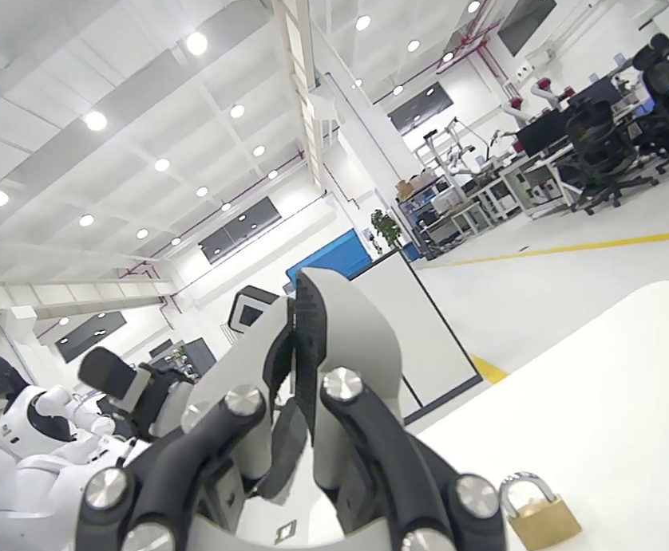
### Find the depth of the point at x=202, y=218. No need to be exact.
Roughly 635 centimeters

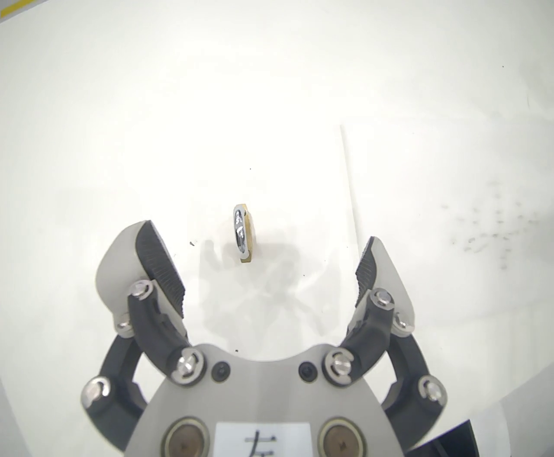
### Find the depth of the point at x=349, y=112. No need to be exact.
Roughly 20 centimeters

